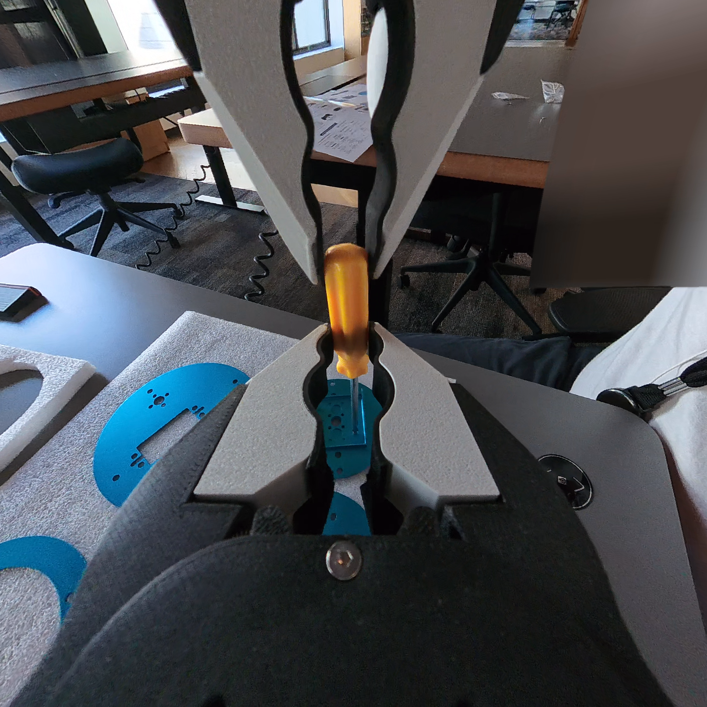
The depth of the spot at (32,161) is 1332 millimeters.
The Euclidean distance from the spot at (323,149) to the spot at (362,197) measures 141 millimeters.
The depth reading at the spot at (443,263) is 1271 millimeters.
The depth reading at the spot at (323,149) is 451 millimeters.
